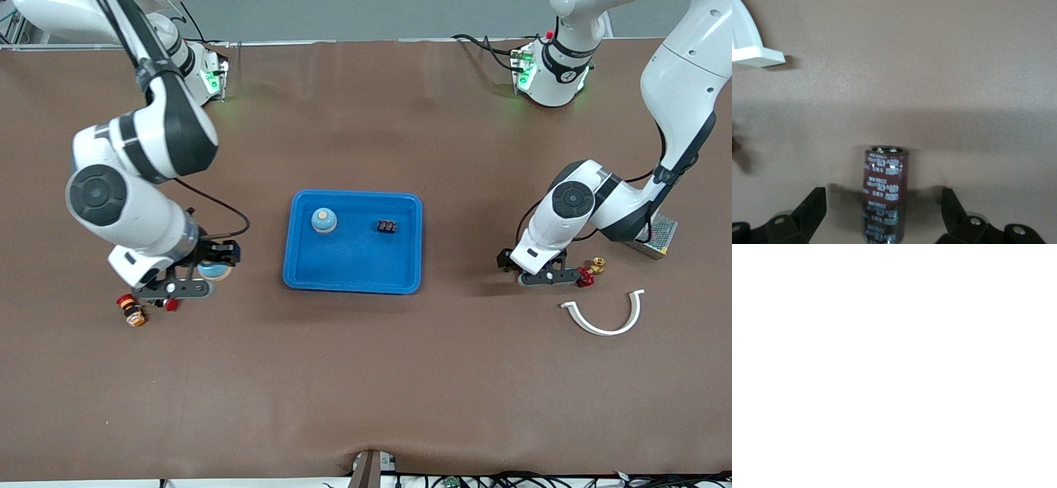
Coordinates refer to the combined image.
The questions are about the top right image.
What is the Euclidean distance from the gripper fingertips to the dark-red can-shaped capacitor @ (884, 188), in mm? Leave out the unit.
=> 48
